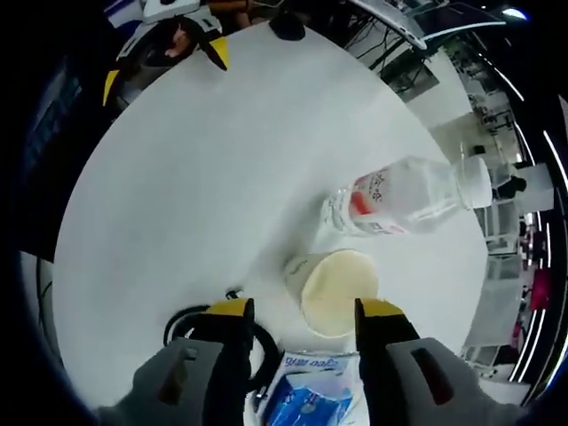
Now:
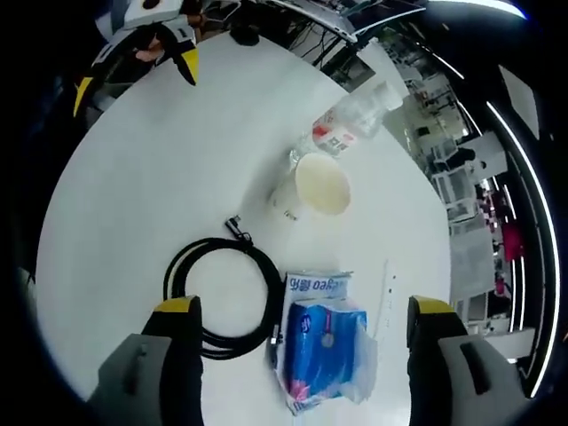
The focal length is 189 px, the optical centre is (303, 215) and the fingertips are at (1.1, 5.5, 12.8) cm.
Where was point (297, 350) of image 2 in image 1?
[275, 412]
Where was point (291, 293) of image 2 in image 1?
[285, 368]
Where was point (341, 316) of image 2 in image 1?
[324, 400]
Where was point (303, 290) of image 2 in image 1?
[300, 365]
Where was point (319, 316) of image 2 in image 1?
[304, 394]
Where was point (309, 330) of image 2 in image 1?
[291, 402]
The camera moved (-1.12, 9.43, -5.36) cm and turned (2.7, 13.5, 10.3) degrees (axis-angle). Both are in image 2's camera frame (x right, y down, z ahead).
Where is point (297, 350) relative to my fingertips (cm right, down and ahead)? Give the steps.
In image 1: (275, 412)
Lens distortion: too large to triangulate
Depth by eye ~ 16.3 cm
Right of the camera ~ -0.6 cm
Down from the camera ~ 14.3 cm
Offset = (right, down, depth) - fingertips = (-0.6, 14.3, 16.3) - (1.1, 5.5, 12.8) = (-1.7, 8.8, 3.5) cm
Would the fingertips close on that exact spot? no
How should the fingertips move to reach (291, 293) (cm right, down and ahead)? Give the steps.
In image 1: (285, 368)
Lens distortion: too large to triangulate
Depth by eye ~ 19.8 cm
Right of the camera ~ -1.3 cm
Down from the camera ~ 8.7 cm
Offset = (right, down, depth) - fingertips = (-1.3, 8.7, 19.8) - (1.1, 5.5, 12.8) = (-2.4, 3.2, 7.0) cm
Would the fingertips close on that exact spot? no
